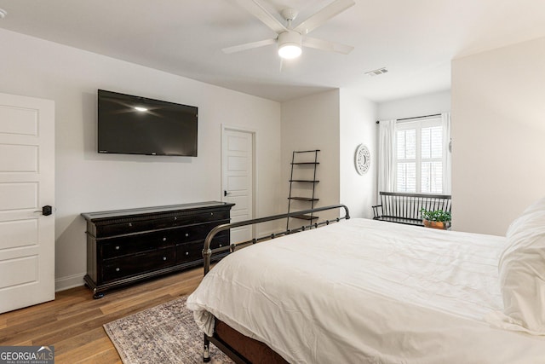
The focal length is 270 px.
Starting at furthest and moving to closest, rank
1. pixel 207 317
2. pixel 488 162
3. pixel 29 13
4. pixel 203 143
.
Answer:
pixel 203 143 → pixel 488 162 → pixel 29 13 → pixel 207 317

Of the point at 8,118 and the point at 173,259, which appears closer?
the point at 8,118

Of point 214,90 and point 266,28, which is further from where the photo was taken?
point 214,90

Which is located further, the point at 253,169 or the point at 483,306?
the point at 253,169

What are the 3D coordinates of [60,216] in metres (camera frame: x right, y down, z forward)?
(-2.34, 0.38, 2.97)

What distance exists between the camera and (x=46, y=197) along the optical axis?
2693 mm

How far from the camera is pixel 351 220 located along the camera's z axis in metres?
2.74

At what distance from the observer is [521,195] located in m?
2.94

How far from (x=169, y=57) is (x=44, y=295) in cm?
291

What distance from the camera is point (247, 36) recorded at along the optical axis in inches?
110

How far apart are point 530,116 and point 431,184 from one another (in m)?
2.16

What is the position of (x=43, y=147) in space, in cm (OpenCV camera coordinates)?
(-228, -35, 266)

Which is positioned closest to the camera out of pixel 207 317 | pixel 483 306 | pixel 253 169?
pixel 483 306

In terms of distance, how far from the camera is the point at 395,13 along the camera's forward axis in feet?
7.82

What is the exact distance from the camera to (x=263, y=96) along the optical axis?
16.4 feet

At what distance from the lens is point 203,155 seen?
423cm

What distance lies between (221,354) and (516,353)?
1713 millimetres

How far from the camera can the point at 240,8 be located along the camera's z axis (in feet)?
7.67

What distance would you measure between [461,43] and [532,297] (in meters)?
3.02

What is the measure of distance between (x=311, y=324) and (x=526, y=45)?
372cm

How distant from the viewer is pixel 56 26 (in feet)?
8.50

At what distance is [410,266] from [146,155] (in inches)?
130

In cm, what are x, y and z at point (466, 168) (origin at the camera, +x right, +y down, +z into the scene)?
(236, -17, 328)
